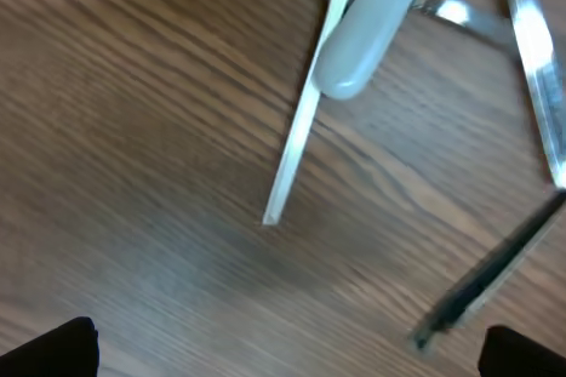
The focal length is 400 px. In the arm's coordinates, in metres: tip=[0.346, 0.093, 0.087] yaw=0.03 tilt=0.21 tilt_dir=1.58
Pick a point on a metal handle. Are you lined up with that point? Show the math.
Metal handle: at (291, 161)
Where the gripper would land: (289, 220)
Error right in the image ≈ 0.001 m
Error up in the image ≈ 0.028 m
Image right, in the arm's axes = (cos(yaw), sin(yaw)) = (cos(0.03), sin(0.03)) = (1.000, 0.030)
Image up, in the arm's axes = (-sin(yaw), cos(yaw)) = (-0.030, 1.000)
Move = error right * image right + error up * image up = 0.001 * (1.000, 0.030) + 0.028 * (-0.030, 1.000) = (0.000, 0.028) m
Target = tip + move = (0.346, 0.093) + (0.000, 0.028) = (0.346, 0.121) m
Distance to move = sqrt(0.000^2 + 0.028^2) = 0.028 m
Lined up (within 0.02 m)? 0.028 >= 0.02, so no
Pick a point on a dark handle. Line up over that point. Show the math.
Dark handle: at (485, 281)
Where the gripper would land: (289, 220)
Error right in the image ≈ 0.098 m
Error up in the image ≈ -0.032 m
Image right, in the arm's axes = (cos(yaw), sin(yaw)) = (cos(0.03), sin(0.03)) = (1.000, 0.030)
Image up, in the arm's axes = (-sin(yaw), cos(yaw)) = (-0.030, 1.000)
Move = error right * image right + error up * image up = 0.098 * (1.000, 0.030) + (-0.032) * (-0.030, 1.000) = (0.099, -0.029) m
Target = tip + move = (0.346, 0.093) + (0.099, -0.029) = (0.445, 0.064) m
Distance to move = sqrt(0.099^2 + (-0.029)^2) = 0.103 m
Already lined up (within 0.02 m)? 0.103 >= 0.02, so no
